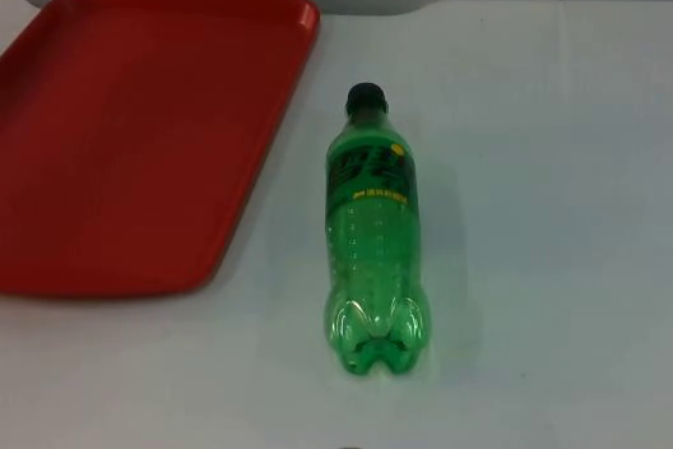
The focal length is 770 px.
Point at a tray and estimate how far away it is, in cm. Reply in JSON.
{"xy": [148, 82], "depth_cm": 65.6}
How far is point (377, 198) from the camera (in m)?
0.48
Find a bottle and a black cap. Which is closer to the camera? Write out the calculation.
Bottle: pixel (377, 318), depth ≈ 43.7 cm
Black cap: pixel (363, 95), depth ≈ 57.3 cm
Depths: 43.7 < 57.3
Closer: bottle
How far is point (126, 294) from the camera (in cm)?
49.6
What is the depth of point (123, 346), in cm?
48.1
